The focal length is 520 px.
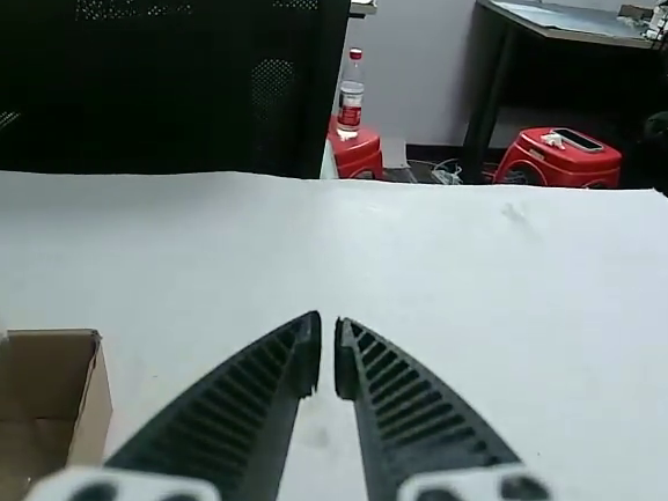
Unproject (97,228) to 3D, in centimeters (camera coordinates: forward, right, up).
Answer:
(38.5, -17.0, 1.6)

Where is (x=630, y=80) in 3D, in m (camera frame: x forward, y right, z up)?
(1.947, 1.124, 0.646)

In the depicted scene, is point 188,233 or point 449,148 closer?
point 188,233

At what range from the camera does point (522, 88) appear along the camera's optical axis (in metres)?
1.997

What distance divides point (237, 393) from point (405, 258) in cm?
30.5

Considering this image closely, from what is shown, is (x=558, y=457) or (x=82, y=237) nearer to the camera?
(x=558, y=457)

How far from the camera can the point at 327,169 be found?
73.9 cm

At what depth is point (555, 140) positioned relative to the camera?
152.5 centimetres

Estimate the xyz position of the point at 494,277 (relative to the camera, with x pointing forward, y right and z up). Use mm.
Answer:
(386, 121, -20)

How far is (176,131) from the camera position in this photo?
531mm

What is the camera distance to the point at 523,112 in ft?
6.747

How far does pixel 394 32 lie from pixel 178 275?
1867 millimetres

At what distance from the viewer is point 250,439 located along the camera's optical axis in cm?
8.8

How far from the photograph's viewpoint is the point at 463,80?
2120mm

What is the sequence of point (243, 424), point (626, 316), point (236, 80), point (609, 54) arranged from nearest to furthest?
point (243, 424) < point (626, 316) < point (236, 80) < point (609, 54)

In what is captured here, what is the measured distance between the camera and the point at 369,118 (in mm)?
2133

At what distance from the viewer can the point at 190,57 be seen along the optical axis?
481 millimetres

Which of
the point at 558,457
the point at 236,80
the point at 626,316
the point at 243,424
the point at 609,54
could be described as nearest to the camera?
the point at 243,424

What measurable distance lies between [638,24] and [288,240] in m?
2.027

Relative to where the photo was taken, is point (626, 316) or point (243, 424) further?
point (626, 316)

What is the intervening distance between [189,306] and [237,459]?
253 millimetres

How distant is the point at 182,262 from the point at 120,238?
52 mm

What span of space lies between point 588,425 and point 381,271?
0.538 ft
